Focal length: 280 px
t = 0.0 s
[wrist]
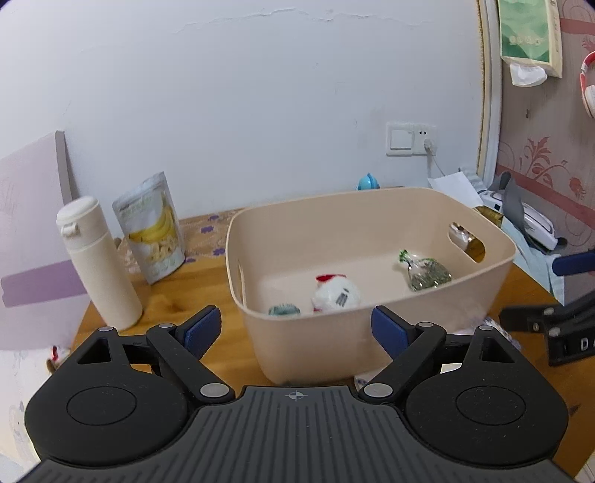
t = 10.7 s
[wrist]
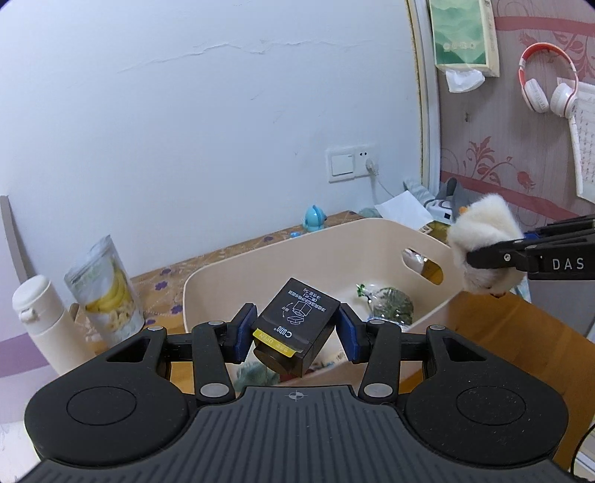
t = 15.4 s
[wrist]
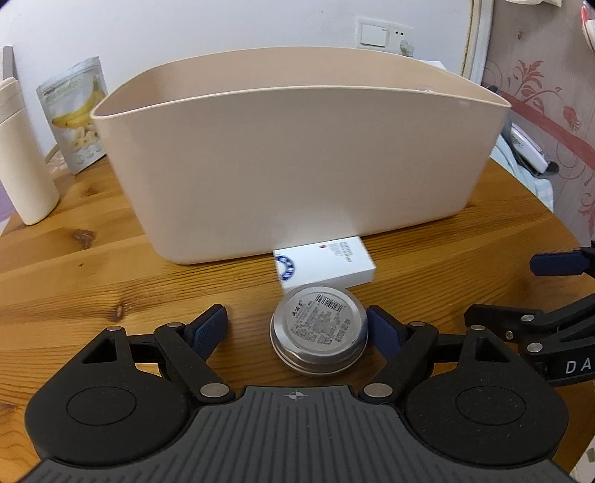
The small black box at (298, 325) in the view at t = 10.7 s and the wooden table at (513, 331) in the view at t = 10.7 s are 36 cm apart.
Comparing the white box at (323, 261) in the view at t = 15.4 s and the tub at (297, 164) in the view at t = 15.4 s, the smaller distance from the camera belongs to the tub.
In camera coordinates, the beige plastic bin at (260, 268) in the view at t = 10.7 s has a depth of 36 cm.
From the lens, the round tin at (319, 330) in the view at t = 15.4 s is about 13 cm away.
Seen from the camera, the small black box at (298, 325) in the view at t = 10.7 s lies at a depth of 12 cm.
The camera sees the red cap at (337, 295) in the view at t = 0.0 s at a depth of 29 cm.
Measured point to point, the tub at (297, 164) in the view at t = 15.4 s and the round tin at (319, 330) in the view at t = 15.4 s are 8 cm apart.
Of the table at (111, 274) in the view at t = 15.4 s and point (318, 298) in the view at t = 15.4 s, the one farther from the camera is the table at (111, 274) in the view at t = 15.4 s.
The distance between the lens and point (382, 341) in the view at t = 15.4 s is 12 cm.
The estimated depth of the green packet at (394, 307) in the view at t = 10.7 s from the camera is 35 cm.
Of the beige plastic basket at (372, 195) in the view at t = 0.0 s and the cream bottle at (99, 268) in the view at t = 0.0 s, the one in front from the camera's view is the cream bottle.
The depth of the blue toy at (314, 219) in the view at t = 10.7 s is 61 cm.
